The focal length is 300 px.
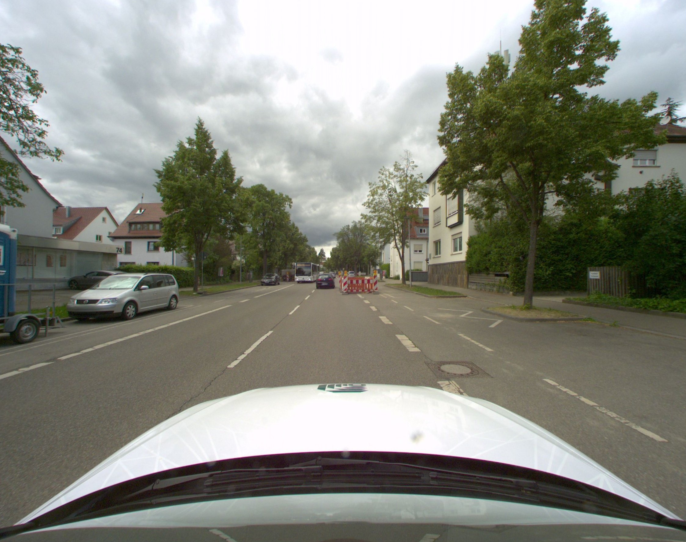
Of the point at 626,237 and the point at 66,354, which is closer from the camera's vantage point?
the point at 66,354

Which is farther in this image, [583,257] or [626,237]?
[583,257]

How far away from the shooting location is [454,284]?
2451 centimetres

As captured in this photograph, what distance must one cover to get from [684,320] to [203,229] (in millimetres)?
22358

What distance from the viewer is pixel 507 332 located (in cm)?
737

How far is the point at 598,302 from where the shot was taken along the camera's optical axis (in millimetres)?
11184

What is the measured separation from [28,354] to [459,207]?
78.2 ft

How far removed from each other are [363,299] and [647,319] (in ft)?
35.8

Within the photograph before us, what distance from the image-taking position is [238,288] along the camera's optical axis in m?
28.0

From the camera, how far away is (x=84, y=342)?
270 inches

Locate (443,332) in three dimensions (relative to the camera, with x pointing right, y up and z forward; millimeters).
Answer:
(2499, -1506, 7442)

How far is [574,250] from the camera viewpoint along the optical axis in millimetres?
16171

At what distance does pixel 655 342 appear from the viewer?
6.21 meters

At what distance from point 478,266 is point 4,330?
21.5 meters

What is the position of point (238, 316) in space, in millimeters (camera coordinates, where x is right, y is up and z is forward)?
(-3778, -1608, 10555)

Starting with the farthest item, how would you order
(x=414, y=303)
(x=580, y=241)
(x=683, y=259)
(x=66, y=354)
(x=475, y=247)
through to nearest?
(x=475, y=247)
(x=580, y=241)
(x=414, y=303)
(x=683, y=259)
(x=66, y=354)

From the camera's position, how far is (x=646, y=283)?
435 inches

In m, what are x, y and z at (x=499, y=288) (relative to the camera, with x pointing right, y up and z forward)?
(9.24, -1.01, 17.73)

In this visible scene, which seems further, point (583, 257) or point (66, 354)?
point (583, 257)

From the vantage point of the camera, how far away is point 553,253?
16447 millimetres

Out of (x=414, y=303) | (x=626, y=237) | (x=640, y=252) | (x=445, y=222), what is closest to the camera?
(x=640, y=252)

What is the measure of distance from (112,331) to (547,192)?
47.3 ft

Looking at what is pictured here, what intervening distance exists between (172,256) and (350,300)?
34.9m
